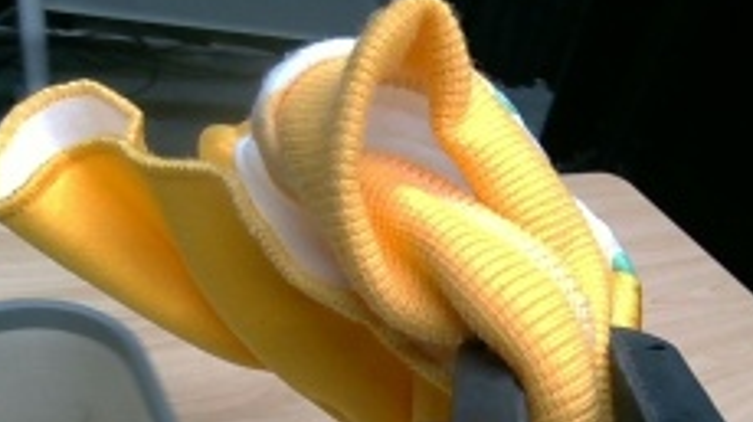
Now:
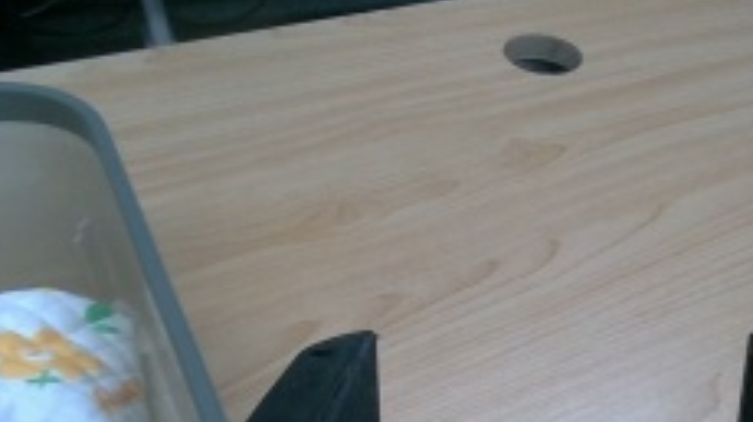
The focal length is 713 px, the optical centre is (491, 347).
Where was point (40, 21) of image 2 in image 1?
out of view
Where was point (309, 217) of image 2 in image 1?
[262, 394]
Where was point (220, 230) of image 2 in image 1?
[182, 401]
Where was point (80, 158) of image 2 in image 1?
[104, 365]
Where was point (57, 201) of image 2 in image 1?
[66, 391]
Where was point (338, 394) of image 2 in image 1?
on the gripper
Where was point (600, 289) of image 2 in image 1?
out of view
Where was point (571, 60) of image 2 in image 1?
hidden
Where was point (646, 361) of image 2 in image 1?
out of view
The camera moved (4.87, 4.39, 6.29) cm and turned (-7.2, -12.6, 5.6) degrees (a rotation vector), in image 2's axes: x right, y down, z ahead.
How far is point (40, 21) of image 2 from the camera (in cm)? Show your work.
Same point in image 1: out of view, so can't triangulate
Estimated depth ≈ 160.9 cm
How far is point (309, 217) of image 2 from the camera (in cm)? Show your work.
Same point in image 1: (262, 394)
Lens distortion: small
Without the rotation = (262, 394) rotated by (7.2, 12.6, -5.6) degrees = (427, 318)
Disparity in x = 427 − 309 = 118 px
Pixels from centre = 427 − 491 = -64 px
Depth = (focal length × move right − pixels from centre × move ahead) / disparity = (713 × 4.87 − (-64) × 6.29) / 118 = (3472.31 − (-402.56)) / 118 = 3874.87 / 118 = 32.8 cm
